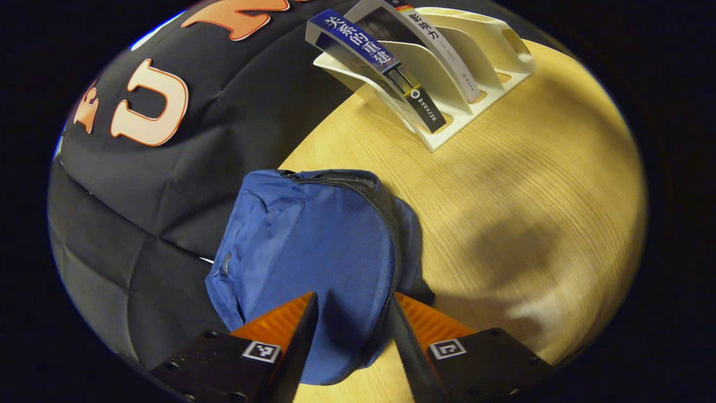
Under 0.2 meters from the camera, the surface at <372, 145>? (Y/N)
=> N
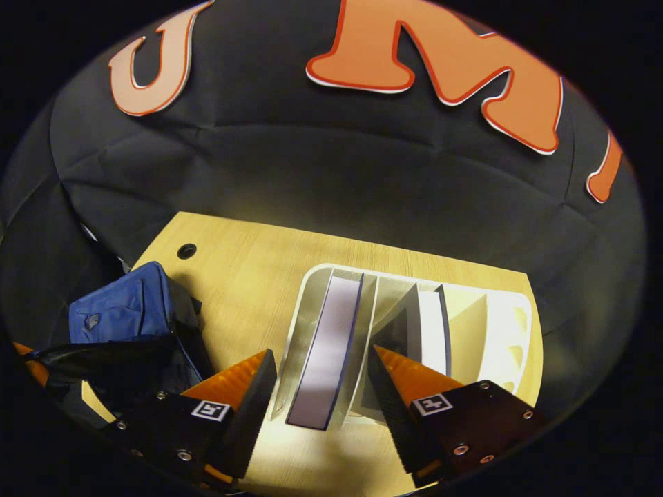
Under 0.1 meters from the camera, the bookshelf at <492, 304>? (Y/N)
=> N
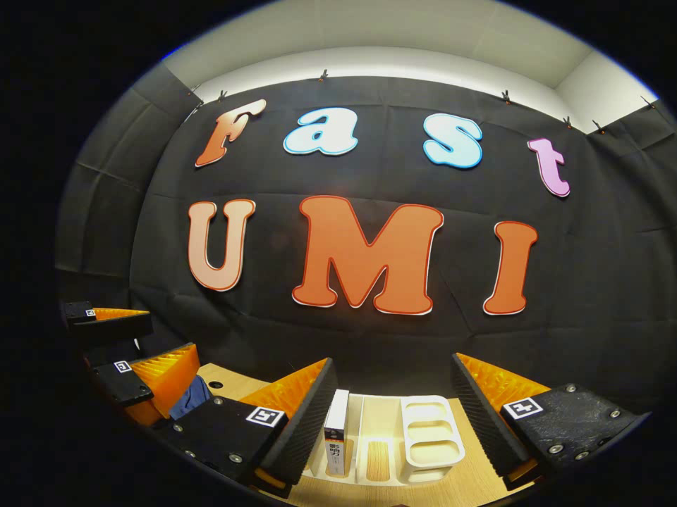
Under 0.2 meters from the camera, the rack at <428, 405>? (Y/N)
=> N
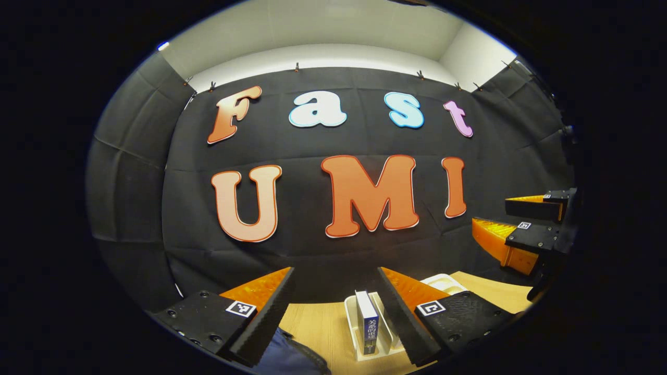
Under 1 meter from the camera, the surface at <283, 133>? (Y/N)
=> Y
